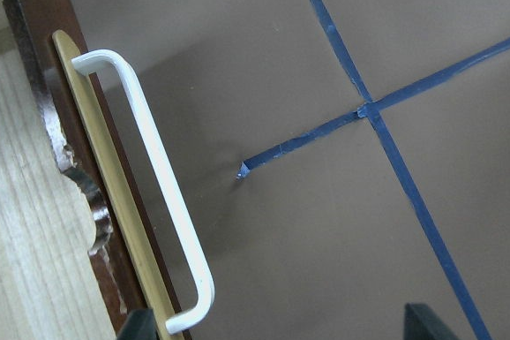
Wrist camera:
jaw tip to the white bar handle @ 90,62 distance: 18 centimeters
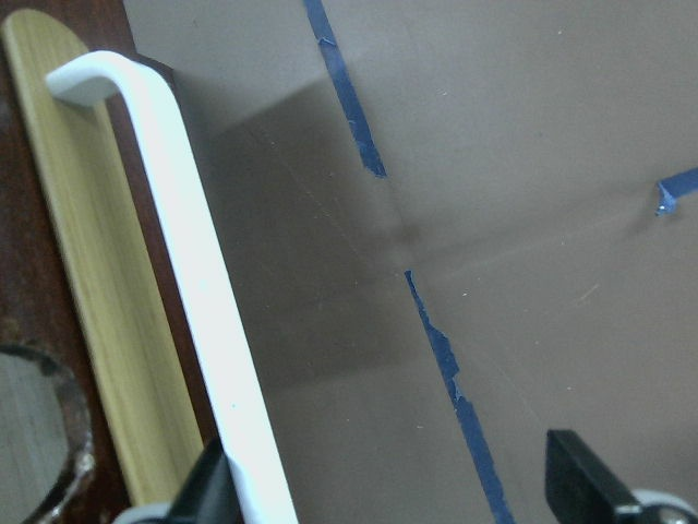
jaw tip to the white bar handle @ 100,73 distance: 15 centimeters
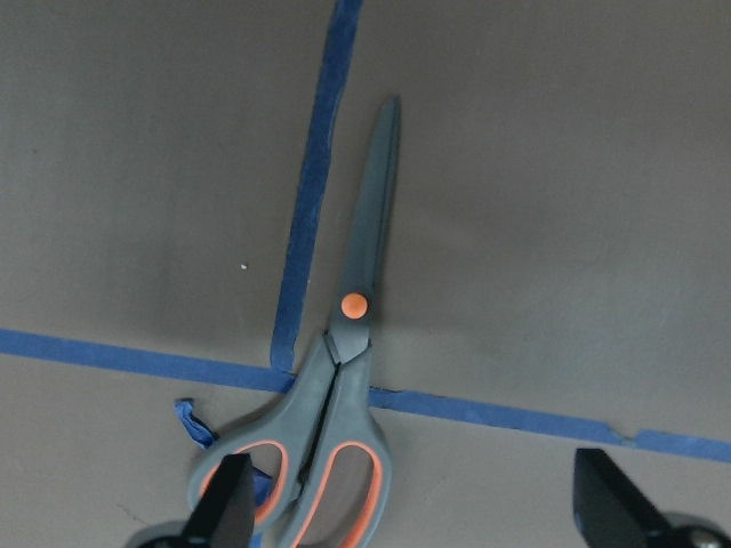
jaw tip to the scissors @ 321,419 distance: 6 centimeters
